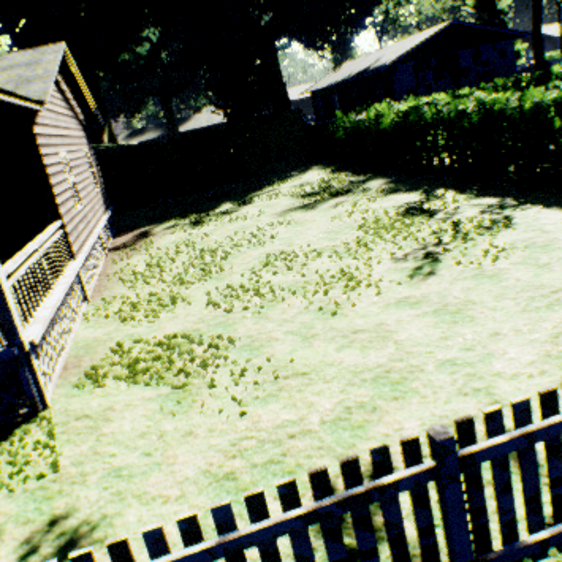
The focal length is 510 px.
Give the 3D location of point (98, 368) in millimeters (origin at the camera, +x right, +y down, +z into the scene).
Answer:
(-2983, 1389, 8265)

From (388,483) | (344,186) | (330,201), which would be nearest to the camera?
(388,483)

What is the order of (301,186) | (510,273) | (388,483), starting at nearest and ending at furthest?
1. (388,483)
2. (510,273)
3. (301,186)

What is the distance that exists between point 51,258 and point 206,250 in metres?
5.03

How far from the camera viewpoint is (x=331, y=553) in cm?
323

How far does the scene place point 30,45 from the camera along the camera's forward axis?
1815 inches

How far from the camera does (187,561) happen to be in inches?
116

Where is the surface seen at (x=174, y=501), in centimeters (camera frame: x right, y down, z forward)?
(-103, 208, 501)

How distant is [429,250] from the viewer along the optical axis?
10.2 m

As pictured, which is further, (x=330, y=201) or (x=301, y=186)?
(x=301, y=186)

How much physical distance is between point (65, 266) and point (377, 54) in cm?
4195

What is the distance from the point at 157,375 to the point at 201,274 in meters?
4.51

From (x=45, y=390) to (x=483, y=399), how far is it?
576 cm

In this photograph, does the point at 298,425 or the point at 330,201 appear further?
the point at 330,201

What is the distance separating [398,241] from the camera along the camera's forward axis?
11241mm

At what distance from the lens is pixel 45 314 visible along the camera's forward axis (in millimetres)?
7984

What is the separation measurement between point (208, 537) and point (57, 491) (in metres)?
2.01

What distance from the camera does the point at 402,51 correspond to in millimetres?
36980

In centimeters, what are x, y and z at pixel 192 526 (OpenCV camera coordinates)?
(-50, 136, 294)

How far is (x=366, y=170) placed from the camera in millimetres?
21591

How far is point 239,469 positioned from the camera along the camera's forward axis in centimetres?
525

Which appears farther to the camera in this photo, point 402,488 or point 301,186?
point 301,186

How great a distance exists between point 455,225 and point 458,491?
8.90 m
